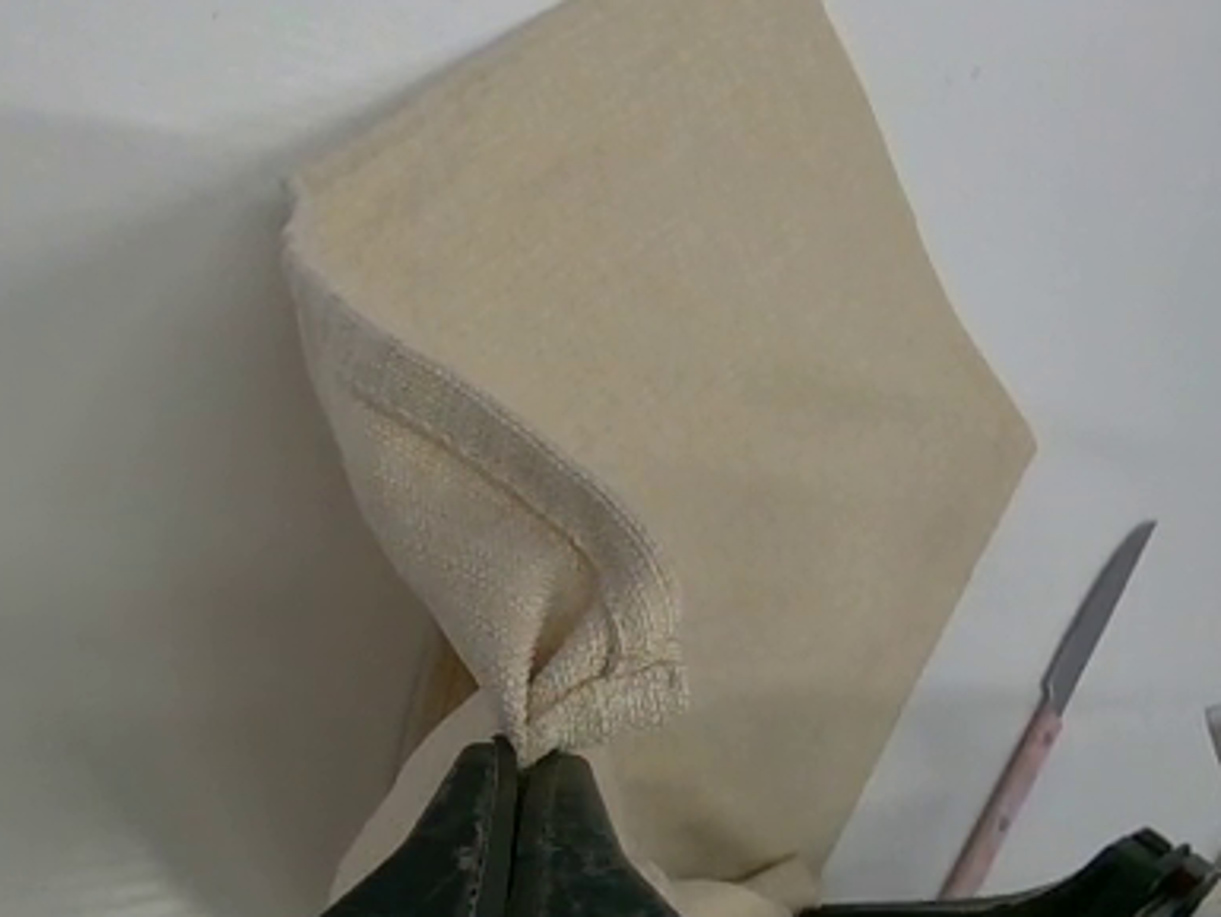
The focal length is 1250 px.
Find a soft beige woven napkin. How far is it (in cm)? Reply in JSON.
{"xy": [683, 442], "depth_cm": 42.4}
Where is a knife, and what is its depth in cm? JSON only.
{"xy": [1079, 645], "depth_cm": 56.7}
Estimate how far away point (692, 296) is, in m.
0.42
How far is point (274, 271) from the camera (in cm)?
33.6
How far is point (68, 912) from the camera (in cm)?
31.5
